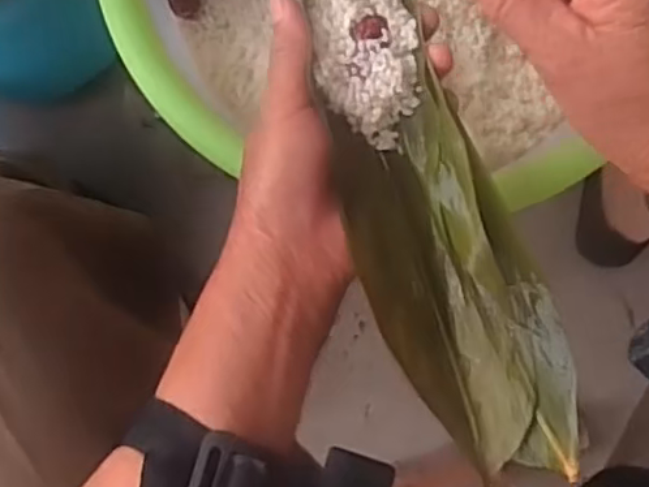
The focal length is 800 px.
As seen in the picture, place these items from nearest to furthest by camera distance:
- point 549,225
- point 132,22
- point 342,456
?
point 342,456 < point 132,22 < point 549,225

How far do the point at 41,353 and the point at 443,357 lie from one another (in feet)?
0.557

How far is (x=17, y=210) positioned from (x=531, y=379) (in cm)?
23.1

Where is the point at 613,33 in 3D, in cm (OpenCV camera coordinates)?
(10.1, -7.4, 27.7)

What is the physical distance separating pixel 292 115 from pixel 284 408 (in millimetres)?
124

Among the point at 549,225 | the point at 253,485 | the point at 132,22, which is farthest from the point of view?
the point at 549,225

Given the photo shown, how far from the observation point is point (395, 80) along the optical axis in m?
0.359

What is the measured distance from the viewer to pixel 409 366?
338 millimetres

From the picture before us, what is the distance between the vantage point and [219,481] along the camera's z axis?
303 mm

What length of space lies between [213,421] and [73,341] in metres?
0.071

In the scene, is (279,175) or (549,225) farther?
(549,225)

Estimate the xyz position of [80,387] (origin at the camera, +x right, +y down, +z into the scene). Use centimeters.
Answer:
(-10.2, 6.0, 33.6)

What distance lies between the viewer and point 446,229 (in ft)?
1.153

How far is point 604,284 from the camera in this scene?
842 millimetres

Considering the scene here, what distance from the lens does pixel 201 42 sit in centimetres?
53.4

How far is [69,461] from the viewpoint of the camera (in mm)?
333

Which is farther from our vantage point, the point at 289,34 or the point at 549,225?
the point at 549,225

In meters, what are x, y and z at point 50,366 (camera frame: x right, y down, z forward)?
(-0.113, 0.051, 0.332)

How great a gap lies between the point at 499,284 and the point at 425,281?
0.036 m

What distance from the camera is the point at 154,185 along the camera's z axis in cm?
82.6

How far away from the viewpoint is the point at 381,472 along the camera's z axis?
1.110ft

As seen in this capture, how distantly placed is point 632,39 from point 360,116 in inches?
5.10
